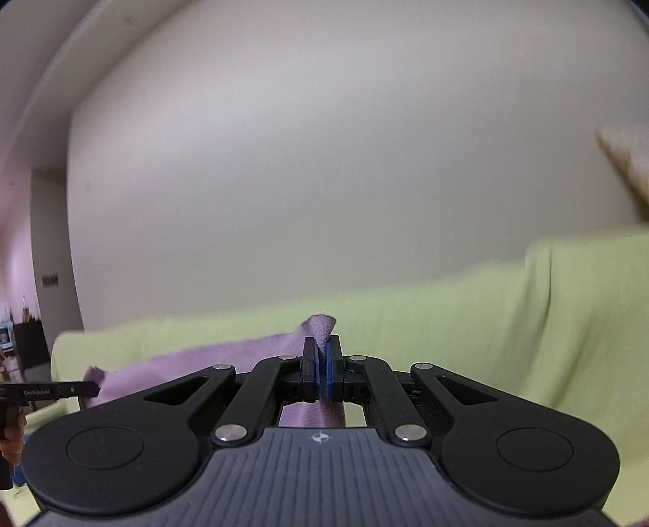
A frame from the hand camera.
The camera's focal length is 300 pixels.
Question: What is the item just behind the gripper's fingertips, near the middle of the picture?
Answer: A piece of purple cloth

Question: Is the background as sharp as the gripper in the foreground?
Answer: No, the gripper looks sharp while the background is softer and a bit blurry.

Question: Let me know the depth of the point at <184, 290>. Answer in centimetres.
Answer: 98.7 cm

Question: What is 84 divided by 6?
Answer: It is 14

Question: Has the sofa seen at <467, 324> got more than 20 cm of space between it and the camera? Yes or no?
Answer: yes

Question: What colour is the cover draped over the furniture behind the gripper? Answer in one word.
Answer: Green

